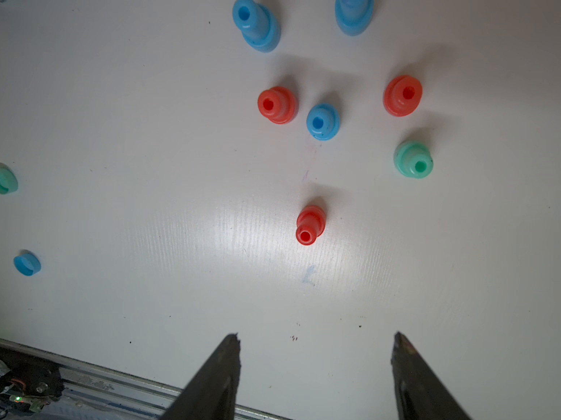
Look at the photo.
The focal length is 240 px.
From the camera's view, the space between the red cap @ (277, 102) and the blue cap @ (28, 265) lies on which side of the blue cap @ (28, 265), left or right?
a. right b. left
a
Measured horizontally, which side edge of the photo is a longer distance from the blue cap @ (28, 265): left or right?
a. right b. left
a
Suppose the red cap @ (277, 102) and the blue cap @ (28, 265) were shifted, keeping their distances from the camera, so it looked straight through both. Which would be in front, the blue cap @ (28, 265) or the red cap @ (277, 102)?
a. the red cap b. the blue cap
a
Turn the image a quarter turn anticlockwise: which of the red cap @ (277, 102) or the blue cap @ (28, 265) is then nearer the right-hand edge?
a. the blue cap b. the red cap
a
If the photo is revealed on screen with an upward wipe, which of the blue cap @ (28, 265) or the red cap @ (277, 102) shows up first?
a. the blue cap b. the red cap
a
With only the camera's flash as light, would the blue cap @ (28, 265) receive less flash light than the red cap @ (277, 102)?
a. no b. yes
b
